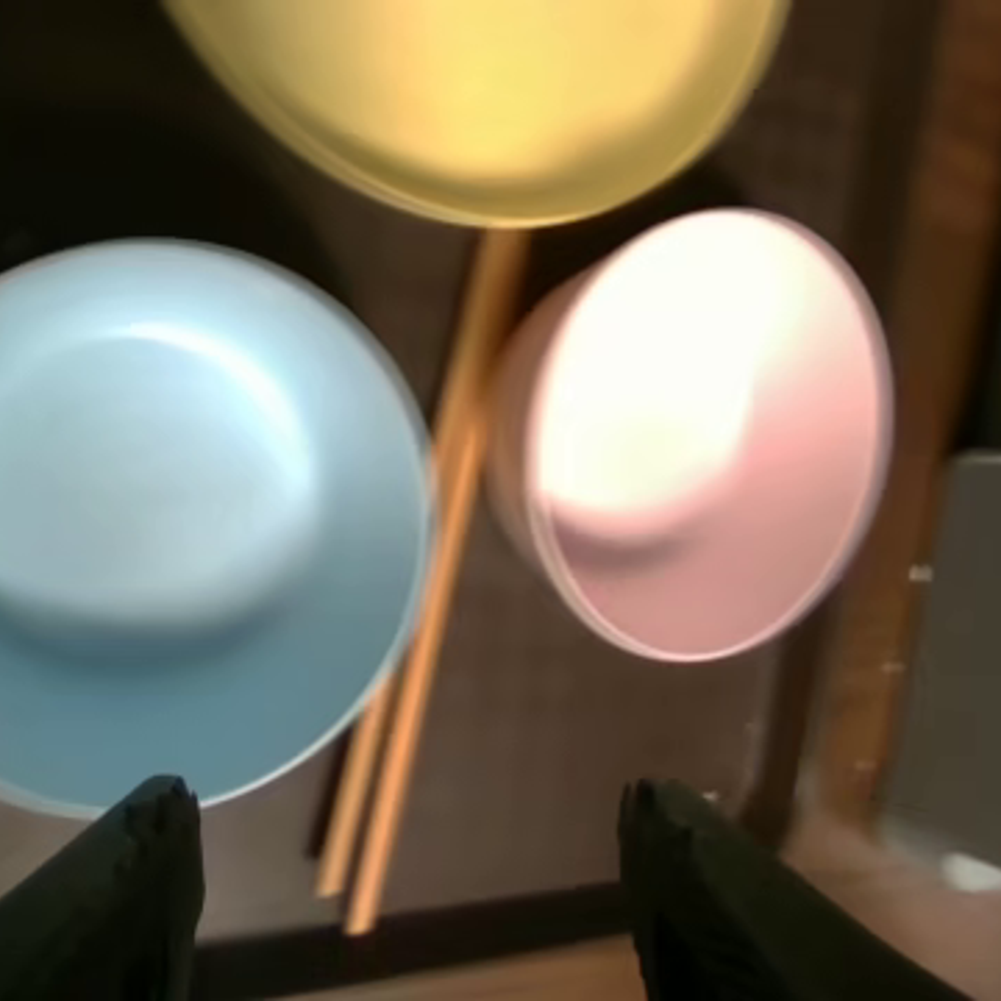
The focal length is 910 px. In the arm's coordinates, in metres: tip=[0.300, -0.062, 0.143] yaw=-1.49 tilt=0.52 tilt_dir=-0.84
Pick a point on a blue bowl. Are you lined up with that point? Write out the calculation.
Blue bowl: pixel (129, 513)
Spot straight below the gripper: (160, 552)
Gap right in the image ≈ -0.007 m
Gap up in the image ≈ 0.011 m
Image right, in the arm's axes = (cos(yaw), sin(yaw)) = (cos(-1.49), sin(-1.49)) = (0.081, -0.997)
Image up, in the arm's axes = (-sin(yaw), cos(yaw)) = (0.997, 0.081)
Move = gap right × image right + gap up × image up = -0.007 × (0.081, -0.997) + 0.011 × (0.997, 0.081) = (0.010, 0.008) m
Goal = tip + move = (0.300, -0.062) + (0.010, 0.008) = (0.310, -0.054) m
Length of the move = √(0.010² + 0.008²) = 0.013 m
Lined up (within 0.02 m)? 0.013 < 0.02, so yes
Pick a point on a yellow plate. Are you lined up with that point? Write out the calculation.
Yellow plate: pixel (499, 112)
Spot straight below the gripper: (160, 552)
Gap right in the image ≈ 0.091 m
Gap up in the image ≈ 0.114 m
Image right, in the arm's axes = (cos(yaw), sin(yaw)) = (cos(-1.49), sin(-1.49)) = (0.081, -0.997)
Image up, in the arm's axes = (-sin(yaw), cos(yaw)) = (0.997, 0.081)
Move = gap right × image right + gap up × image up = 0.091 × (0.081, -0.997) + 0.114 × (0.997, 0.081) = (0.121, -0.081) m
Goal = tip + move = (0.300, -0.062) + (0.121, -0.081) = (0.421, -0.143) m
Length of the move = √(0.121² + (-0.081)²) = 0.146 m
Lined up (within 0.02 m)? 0.146 ≥ 0.02, so no
